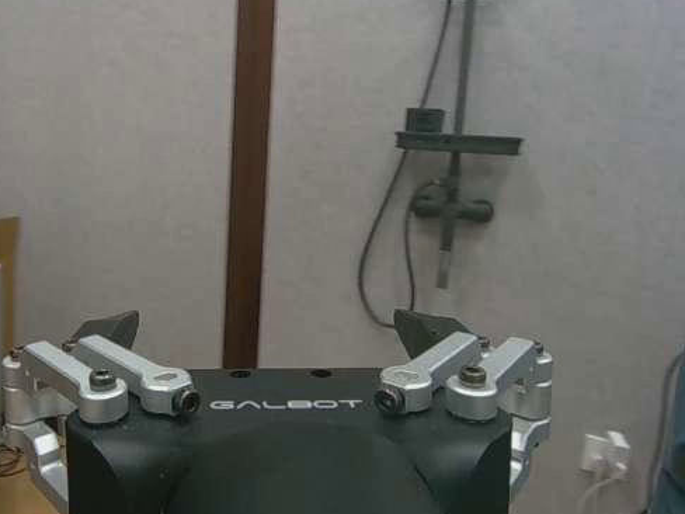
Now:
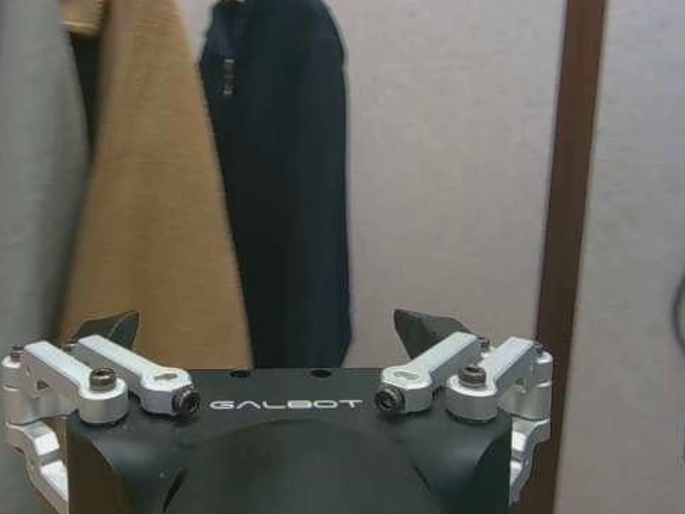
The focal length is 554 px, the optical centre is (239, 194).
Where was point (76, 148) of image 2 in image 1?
out of view
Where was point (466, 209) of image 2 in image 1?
[186, 196]
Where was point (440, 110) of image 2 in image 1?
[158, 92]
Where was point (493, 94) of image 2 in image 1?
[207, 78]
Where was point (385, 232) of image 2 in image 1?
[108, 223]
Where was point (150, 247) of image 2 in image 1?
out of view
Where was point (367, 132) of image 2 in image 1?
[85, 115]
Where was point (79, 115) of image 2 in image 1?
out of view
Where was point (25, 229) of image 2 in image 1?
out of view
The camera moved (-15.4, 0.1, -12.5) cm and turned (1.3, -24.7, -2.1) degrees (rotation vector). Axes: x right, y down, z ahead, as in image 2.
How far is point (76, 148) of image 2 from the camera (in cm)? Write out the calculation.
Same point in image 1: out of view, so can't triangulate
Estimated depth: about 43.4 cm
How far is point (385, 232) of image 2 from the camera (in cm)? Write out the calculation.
Same point in image 1: (108, 223)
Lens distortion: small
With the camera's turn undone = (108, 223) rotated by (-1.3, 24.7, 2.1) degrees = (349, 235)
Shift in x = 349 - 385 = -36 px
Pixels from centre = 349 - 239 = 110 px
Depth = (focal length * move right - pixels from centre * move ahead) / shift = (554 * (-15.4) - 110 * (-12.5)) / (-36) = (-8531.6 - (-1375)) / (-36) = -7156.6 / (-36) = 198.8 cm
